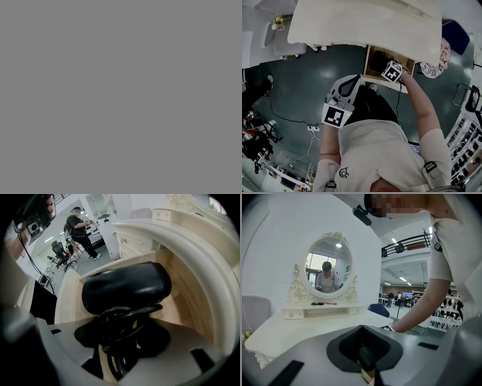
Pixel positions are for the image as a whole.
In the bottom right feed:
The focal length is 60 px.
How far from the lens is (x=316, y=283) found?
49.0 centimetres

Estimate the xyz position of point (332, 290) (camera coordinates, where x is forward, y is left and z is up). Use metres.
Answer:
(0.577, 0.289, 0.002)

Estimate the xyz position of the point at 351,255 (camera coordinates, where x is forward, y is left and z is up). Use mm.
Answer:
(670, 115, 396)

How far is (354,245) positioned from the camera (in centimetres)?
70.8

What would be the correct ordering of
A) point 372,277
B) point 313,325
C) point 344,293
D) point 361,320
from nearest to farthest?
1. point 313,325
2. point 361,320
3. point 344,293
4. point 372,277

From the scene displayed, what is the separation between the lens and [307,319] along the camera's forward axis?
0.355 m

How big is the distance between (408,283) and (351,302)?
521.2cm

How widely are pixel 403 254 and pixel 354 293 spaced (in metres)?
2.547

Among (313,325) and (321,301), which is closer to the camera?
(313,325)

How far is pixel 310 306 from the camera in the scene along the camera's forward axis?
1.290ft

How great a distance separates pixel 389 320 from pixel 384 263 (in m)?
2.923

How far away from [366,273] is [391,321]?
0.663m

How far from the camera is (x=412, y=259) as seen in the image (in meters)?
1.937

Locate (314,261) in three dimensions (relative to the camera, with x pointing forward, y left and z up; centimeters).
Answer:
(46.9, 42.5, 26.7)

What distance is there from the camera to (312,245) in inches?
16.05

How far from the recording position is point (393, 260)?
2.451 m

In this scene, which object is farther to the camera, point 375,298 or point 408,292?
point 408,292

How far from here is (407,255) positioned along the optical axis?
75.78 inches

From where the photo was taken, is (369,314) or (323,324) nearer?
(323,324)

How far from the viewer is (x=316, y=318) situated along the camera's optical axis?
0.415 meters

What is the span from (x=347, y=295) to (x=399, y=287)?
478.4 cm

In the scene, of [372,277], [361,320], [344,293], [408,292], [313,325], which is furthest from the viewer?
[408,292]

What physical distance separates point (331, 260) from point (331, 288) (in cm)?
28.1
